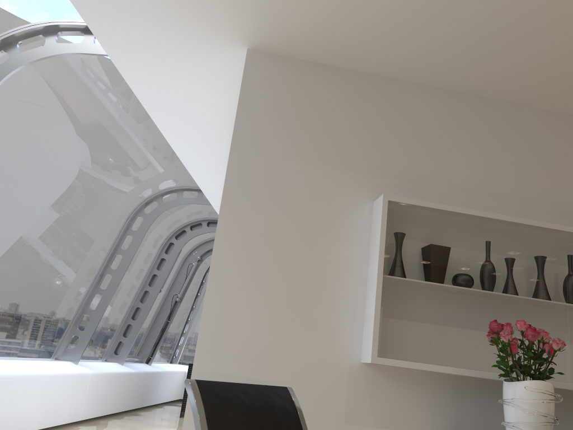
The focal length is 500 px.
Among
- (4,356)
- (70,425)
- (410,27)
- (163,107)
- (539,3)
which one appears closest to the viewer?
(539,3)

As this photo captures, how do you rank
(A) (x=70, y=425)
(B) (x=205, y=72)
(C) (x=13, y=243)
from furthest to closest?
(A) (x=70, y=425) → (C) (x=13, y=243) → (B) (x=205, y=72)

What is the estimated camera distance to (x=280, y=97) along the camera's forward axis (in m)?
3.05

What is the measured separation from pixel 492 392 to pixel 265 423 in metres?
1.43

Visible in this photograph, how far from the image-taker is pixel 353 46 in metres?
2.95

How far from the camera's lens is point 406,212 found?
110 inches

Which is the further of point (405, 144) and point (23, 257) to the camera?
point (23, 257)

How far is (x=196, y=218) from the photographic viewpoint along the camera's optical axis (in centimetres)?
838

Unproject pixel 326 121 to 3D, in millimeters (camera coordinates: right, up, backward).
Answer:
(246, 577, -3055)

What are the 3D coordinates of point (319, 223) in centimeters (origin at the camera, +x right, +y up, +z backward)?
(19, -5, -287)

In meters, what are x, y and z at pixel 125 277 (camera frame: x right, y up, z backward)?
(-2.44, -0.95, -7.51)

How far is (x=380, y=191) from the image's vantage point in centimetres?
299

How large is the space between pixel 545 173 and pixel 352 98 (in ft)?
4.40

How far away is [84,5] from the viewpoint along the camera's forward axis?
2905 millimetres

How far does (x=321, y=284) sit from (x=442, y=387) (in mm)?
874

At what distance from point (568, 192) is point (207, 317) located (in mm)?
2401

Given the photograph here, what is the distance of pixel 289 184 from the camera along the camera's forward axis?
291cm

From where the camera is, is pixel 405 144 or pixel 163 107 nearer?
pixel 405 144

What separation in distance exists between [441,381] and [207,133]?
2786mm

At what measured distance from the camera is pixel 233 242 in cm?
277

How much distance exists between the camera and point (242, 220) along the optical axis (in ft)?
9.21

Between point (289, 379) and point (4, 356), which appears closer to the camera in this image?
point (289, 379)

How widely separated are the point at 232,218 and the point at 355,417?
1.26 meters
